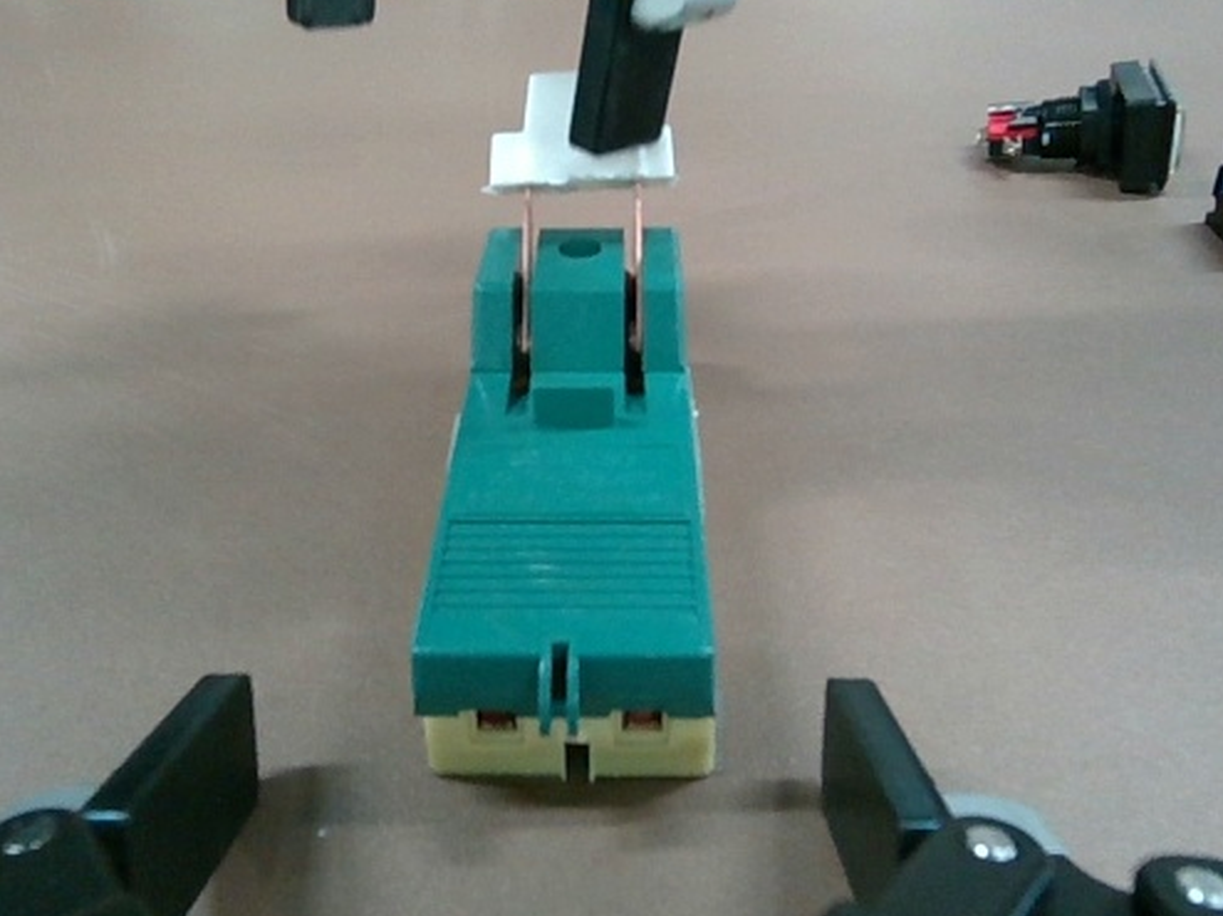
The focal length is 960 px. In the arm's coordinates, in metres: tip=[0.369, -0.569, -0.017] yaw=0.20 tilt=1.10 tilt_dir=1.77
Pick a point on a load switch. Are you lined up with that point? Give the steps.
Load switch: pixel (570, 513)
Going straight down, the gripper lands at: (536, 734)
Error right in the image ≈ 0.007 m
Error up in the image ≈ 0.013 m
Image right, in the arm's axes = (cos(yaw), sin(yaw)) = (cos(0.20), sin(0.20)) = (0.980, 0.199)
Image up, in the arm's axes = (-sin(yaw), cos(yaw)) = (-0.199, 0.980)
Move = error right * image right + error up * image up = 0.007 * (0.980, 0.199) + 0.013 * (-0.199, 0.980) = (0.004, 0.014) m
Target = tip + move = (0.369, -0.569) + (0.004, 0.014) = (0.373, -0.555) m
Length of the move = sqrt(0.004^2 + 0.014^2) = 0.015 m
Lined up (within 0.02 m)? 0.015 < 0.02, so yes
